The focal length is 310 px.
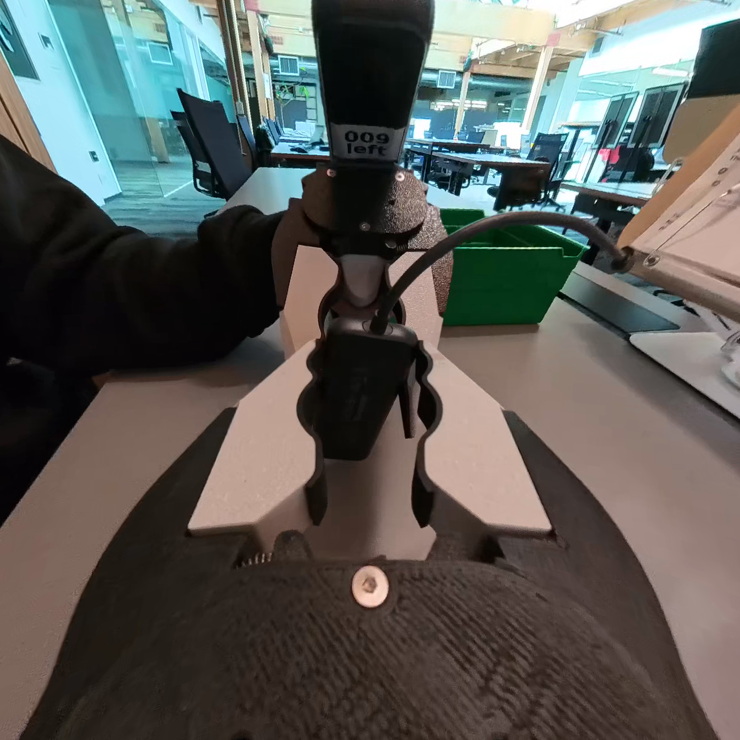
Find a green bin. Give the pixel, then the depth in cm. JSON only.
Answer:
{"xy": [500, 280], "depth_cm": 36.2}

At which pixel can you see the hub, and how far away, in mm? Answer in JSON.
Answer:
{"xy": [352, 400], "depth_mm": 146}

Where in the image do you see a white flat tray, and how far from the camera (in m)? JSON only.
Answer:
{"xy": [680, 360], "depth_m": 0.358}

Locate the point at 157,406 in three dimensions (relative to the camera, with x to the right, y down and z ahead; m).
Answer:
(-0.181, 0.031, 0.264)

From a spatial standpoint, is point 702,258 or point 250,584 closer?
point 250,584

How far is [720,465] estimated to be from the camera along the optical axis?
0.244m

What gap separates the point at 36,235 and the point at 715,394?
2.045ft

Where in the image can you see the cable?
[500,224]

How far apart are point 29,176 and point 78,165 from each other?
5.112m

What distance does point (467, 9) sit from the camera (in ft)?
15.864

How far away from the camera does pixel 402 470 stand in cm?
22.7

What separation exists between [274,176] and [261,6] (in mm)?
5734

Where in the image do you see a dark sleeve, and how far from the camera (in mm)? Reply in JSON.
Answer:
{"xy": [120, 260], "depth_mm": 255}

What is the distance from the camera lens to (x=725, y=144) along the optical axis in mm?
302

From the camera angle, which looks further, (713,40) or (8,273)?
(713,40)

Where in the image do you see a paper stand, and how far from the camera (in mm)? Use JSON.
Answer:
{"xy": [700, 200], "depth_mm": 303}

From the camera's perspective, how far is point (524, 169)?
10.167 feet

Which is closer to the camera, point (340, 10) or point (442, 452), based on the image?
point (442, 452)

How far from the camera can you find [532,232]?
437 millimetres

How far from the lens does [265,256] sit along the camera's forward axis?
0.842 feet

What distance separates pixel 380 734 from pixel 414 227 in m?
0.187

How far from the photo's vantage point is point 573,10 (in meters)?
4.830

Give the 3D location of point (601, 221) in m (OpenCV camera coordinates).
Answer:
(1.543, -0.989, 2.073)
